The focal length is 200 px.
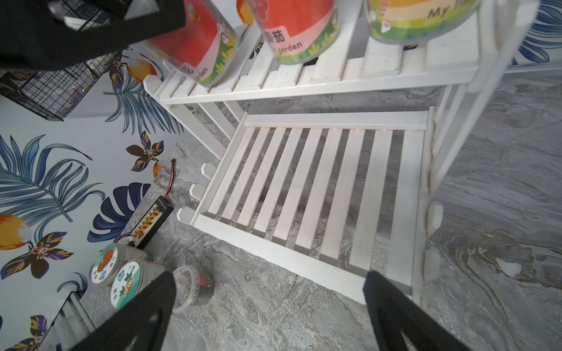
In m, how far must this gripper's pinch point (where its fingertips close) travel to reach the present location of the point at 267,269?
0.298

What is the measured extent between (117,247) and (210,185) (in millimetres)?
309

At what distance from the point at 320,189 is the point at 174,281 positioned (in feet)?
0.644

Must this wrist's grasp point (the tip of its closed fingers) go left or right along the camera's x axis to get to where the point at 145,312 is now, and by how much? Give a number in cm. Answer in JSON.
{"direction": "left", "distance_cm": 4.8}

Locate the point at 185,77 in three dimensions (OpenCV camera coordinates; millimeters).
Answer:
(-103, -105, 234)

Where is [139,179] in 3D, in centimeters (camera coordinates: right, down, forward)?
(-45.0, 2.4, 66.8)

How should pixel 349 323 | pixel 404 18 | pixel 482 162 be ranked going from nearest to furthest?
pixel 404 18, pixel 349 323, pixel 482 162

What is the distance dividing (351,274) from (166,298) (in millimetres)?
166

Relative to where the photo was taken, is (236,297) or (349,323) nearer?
(349,323)

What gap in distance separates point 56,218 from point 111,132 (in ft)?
0.833

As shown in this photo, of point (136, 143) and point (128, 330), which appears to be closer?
point (128, 330)

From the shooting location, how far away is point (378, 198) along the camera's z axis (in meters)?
0.220

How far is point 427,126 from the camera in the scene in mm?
226

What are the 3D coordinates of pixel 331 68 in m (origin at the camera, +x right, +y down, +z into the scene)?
(0.040, -0.064, 0.131)

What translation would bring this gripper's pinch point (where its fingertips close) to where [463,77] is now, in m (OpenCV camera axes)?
(0.095, -0.095, 0.003)

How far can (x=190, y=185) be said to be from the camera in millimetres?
563

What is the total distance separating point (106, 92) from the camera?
1.854ft

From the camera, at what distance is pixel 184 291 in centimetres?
34.9

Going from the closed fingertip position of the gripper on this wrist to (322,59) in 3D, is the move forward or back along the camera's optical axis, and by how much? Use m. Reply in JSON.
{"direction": "forward", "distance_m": 0.043}

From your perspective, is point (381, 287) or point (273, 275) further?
point (273, 275)

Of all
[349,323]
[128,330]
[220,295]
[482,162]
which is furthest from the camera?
[220,295]

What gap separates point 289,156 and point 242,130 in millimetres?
115

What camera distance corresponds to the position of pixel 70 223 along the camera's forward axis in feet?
1.775

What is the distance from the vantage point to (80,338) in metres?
0.465

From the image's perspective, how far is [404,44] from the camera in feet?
0.364

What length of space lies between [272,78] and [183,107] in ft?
0.538

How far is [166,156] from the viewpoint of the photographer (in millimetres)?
735
